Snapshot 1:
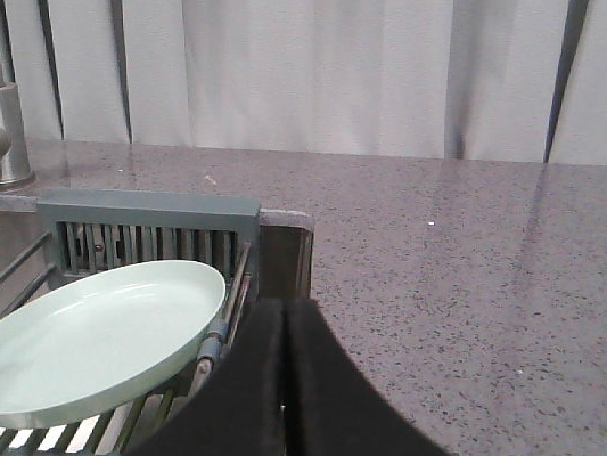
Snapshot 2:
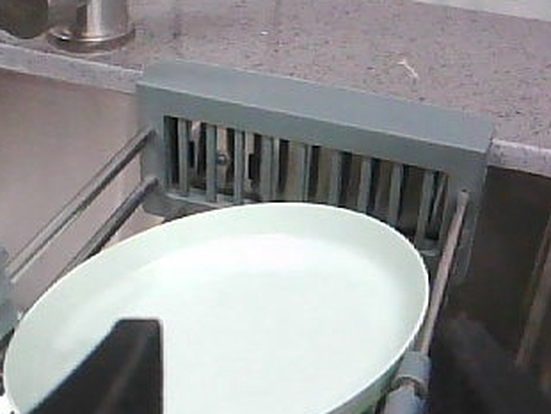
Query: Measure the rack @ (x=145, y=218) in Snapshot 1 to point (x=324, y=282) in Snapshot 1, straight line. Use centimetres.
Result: 18.4 cm
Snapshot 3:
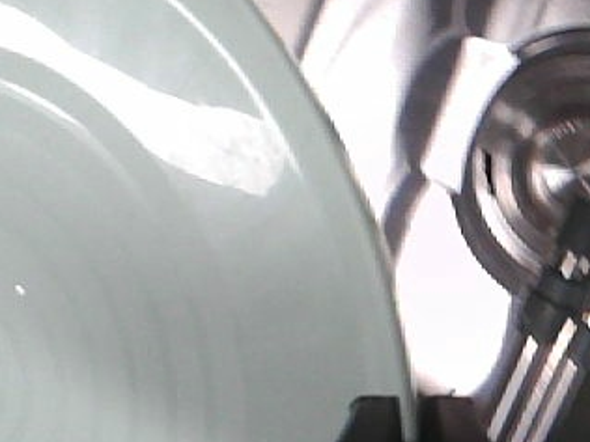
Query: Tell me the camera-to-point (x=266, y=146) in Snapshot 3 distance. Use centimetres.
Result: 13.4 cm
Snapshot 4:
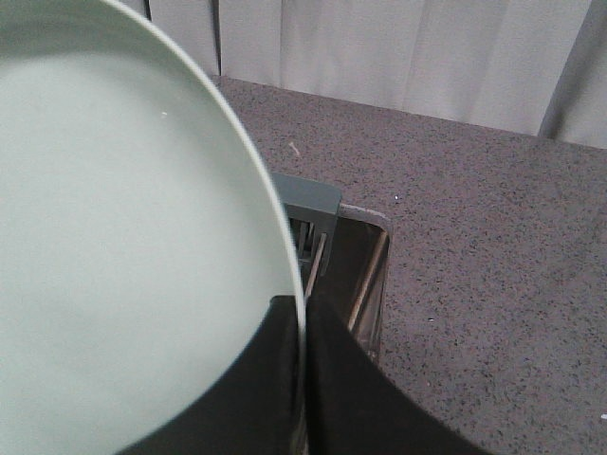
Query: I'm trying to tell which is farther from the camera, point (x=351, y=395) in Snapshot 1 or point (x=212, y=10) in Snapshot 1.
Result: Point (x=212, y=10) in Snapshot 1
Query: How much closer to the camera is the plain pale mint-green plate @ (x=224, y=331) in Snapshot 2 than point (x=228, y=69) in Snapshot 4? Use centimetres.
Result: 14.7 cm
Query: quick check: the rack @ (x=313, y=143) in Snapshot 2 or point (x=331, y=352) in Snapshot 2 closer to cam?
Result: Point (x=331, y=352) in Snapshot 2
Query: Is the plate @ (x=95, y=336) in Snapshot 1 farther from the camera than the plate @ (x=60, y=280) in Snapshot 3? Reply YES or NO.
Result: YES
